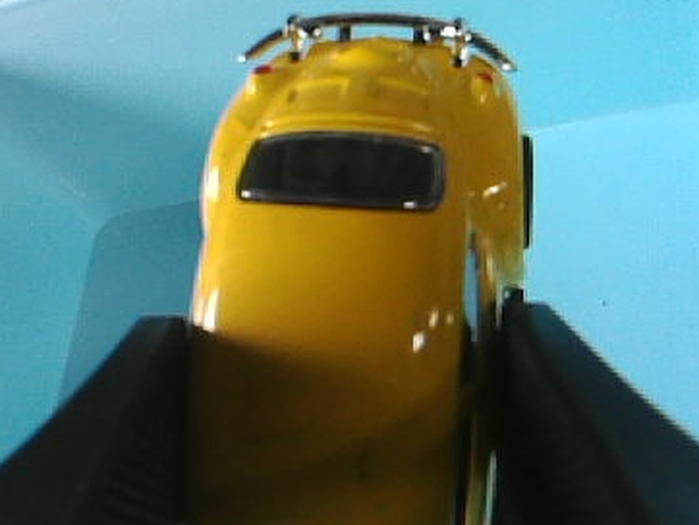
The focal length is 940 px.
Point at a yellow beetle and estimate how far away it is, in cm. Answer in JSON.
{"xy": [363, 211], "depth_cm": 10.6}
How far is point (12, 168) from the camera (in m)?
0.33
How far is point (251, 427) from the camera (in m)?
0.10
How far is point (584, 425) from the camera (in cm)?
8.6
